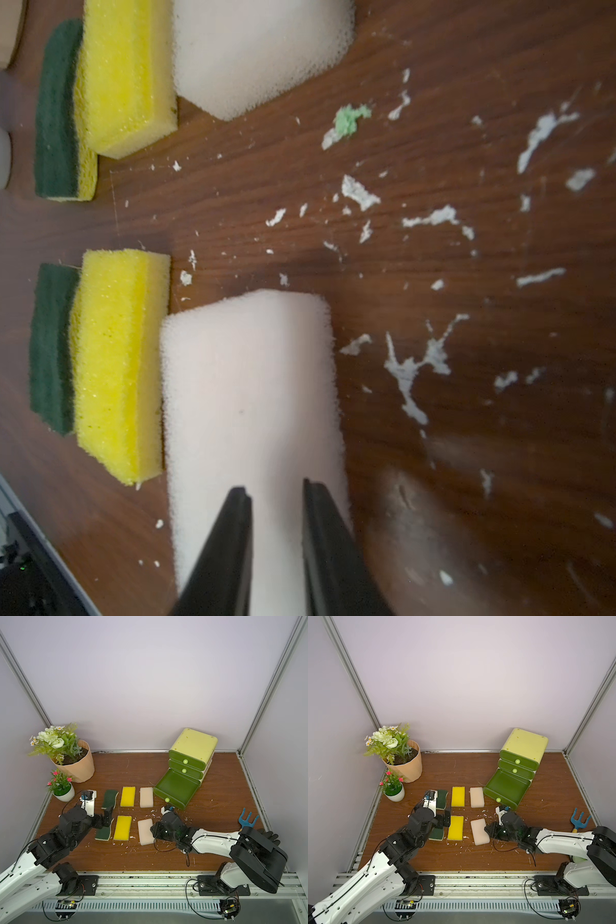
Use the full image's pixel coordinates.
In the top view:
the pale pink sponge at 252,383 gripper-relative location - Left by 3 mm, then up by 20 mm, then forward by 24 mm
